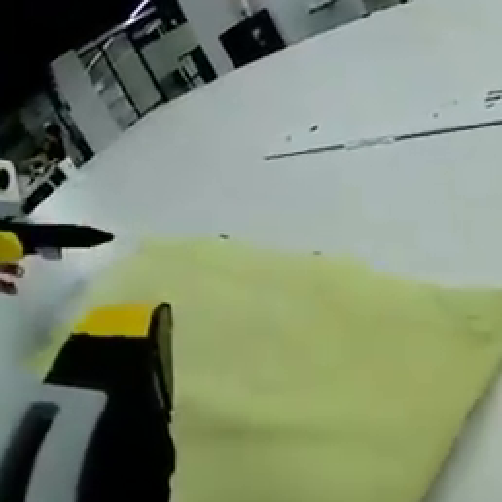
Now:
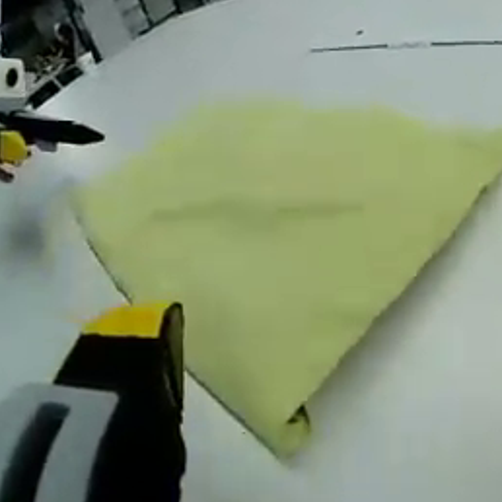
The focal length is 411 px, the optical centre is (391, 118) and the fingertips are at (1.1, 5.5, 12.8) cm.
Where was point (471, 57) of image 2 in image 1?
[452, 147]
